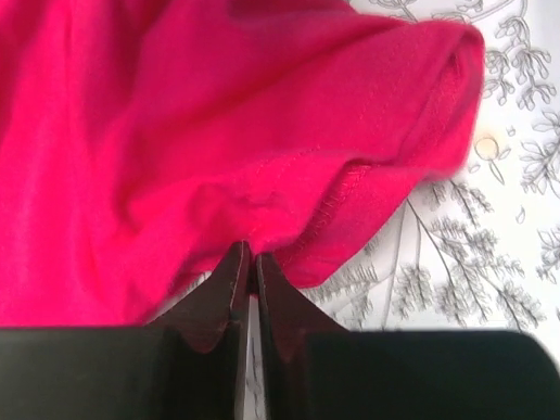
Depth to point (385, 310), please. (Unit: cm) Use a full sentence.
Point (385, 310) appears at a camera distance of 15.5cm.
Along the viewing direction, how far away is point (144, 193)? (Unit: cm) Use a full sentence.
The z-distance from the camera to point (144, 193) is 15.3cm.
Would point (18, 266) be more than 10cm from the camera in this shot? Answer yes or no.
Yes
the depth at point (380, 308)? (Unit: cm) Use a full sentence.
Seen from the camera, point (380, 308) lies at a depth of 15.5cm.
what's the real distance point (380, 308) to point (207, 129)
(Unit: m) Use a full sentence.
Taking depth into account, point (380, 308) and point (207, 129) are 0.091m apart.
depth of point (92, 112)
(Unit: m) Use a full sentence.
Point (92, 112) sits 0.156m from the camera.
